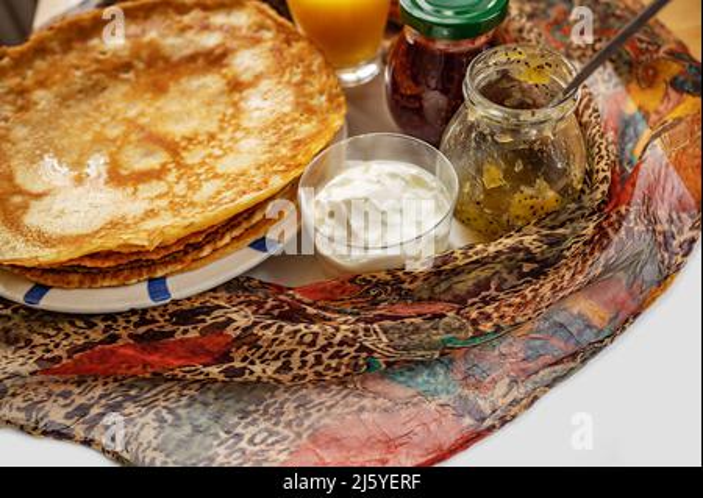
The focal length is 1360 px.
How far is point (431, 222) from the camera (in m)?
0.768
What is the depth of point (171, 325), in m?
0.768
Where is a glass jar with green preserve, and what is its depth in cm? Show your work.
Position in the image: (516, 139)
Endpoints: (502, 234), (528, 46)
Size in the image = √((528 − 502)² + (234 − 46)²) = 190 px
Actual size ≈ 10.9 cm
Distance from the camera = focal length × actual size / size in the image = 1360 × 10.9 / 190 = 78.0 cm
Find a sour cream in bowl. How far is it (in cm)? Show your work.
Position in the image: (378, 203)
Endpoints: (303, 220), (458, 186)
Size in the image = √((458 − 303)² + (220 − 186)²) = 159 px
Actual size ≈ 9.1 cm
Distance from the camera = focal length × actual size / size in the image = 1360 × 9.1 / 159 = 77.8 cm
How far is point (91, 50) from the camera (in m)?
0.876
